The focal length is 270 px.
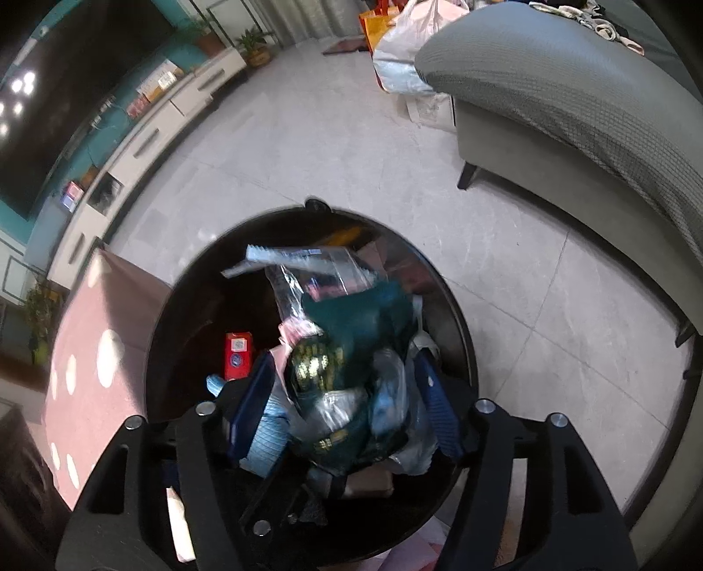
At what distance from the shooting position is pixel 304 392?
0.099 m

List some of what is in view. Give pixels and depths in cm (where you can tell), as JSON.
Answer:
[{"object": "dark green packet", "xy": [351, 325]}, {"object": "clear plastic bag", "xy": [307, 268]}, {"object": "grey tiled floor", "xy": [351, 145], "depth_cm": 79.7}, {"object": "grey sofa", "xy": [571, 96]}]

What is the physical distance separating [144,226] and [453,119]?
1.503 meters

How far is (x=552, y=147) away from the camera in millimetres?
309

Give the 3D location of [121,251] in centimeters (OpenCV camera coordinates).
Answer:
(-134.8, -20.1, 117.4)

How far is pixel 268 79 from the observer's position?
4.445 ft

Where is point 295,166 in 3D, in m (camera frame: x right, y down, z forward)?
(-0.178, -0.402, 0.842)

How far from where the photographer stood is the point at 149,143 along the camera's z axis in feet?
3.913

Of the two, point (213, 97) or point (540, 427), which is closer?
point (540, 427)

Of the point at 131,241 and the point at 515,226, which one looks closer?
the point at 515,226

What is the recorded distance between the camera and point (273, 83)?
1.282m

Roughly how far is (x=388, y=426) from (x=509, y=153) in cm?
52.4

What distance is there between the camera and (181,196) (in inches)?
42.41

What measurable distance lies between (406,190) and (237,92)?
5.458 feet

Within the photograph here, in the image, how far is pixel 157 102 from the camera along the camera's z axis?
109.2 cm

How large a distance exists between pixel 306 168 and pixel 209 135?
948 mm

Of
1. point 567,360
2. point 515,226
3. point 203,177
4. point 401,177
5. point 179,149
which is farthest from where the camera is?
point 179,149

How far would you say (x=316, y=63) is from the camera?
1236mm
